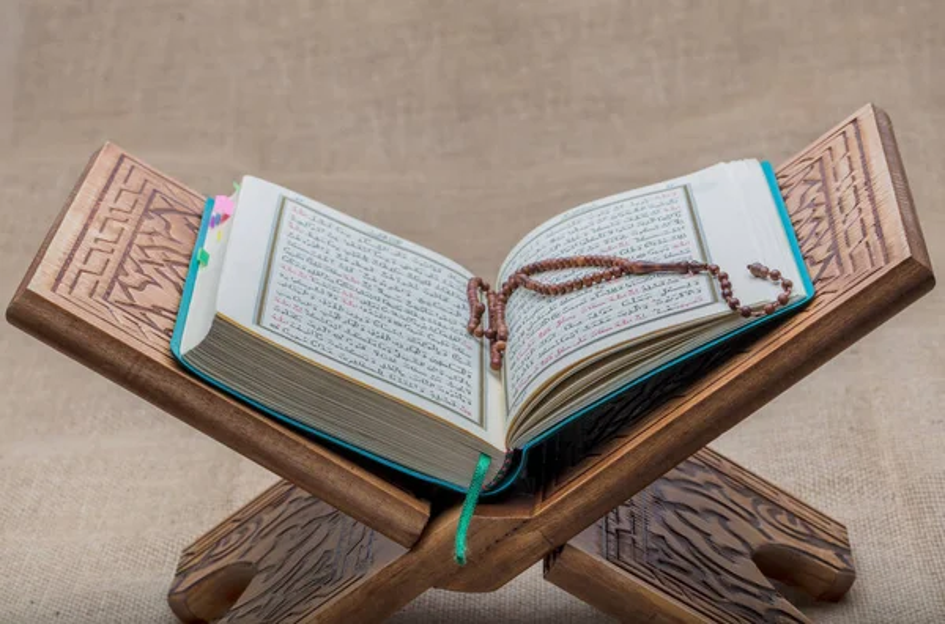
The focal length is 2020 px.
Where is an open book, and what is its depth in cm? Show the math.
Location: (408, 317)
Edge pixels: (177, 350), (805, 274)
Size in the image = sqrt((805 - 177)**2 + (350 - 274)**2) = 633 px
True size ~ 23.7 cm
Depth = focal length * true size / size in the image = 2020 * 23.7 / 633 = 75.6 cm
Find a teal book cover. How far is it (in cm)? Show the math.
Location: (536, 442)
Edge pixels: (191, 371), (810, 295)
Size in the image = sqrt((810 - 191)**2 + (371 - 295)**2) = 624 px
True size ~ 23.6 cm
Depth = focal length * true size / size in the image = 2020 * 23.6 / 624 = 76.4 cm
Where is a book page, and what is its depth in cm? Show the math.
Location: (355, 301)
Edge pixels: (235, 222), (481, 386)
Size in the image = sqrt((481 - 235)**2 + (386 - 222)**2) = 296 px
True size ~ 11.4 cm
Depth = focal length * true size / size in the image = 2020 * 11.4 / 296 = 77.8 cm
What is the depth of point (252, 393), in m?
0.73
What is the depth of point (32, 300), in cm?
71.6
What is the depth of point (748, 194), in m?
0.79
